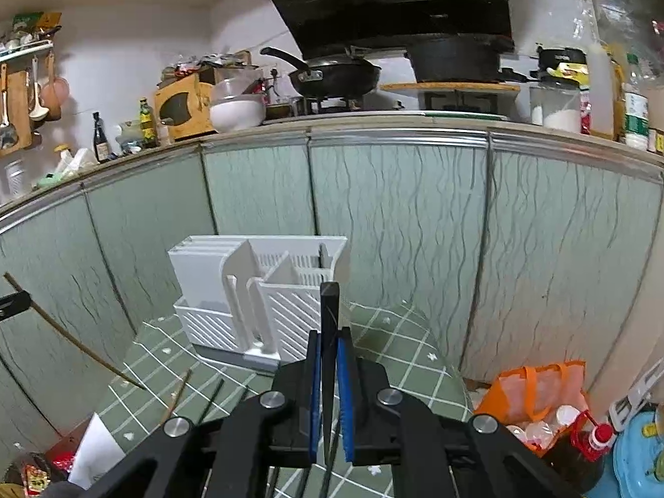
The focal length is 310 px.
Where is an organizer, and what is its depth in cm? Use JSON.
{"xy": [252, 290], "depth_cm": 34.3}
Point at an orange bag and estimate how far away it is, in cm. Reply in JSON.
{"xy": [524, 394], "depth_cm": 50.9}
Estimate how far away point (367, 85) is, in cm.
88.4
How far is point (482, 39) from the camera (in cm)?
57.3
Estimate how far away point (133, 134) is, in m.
1.13
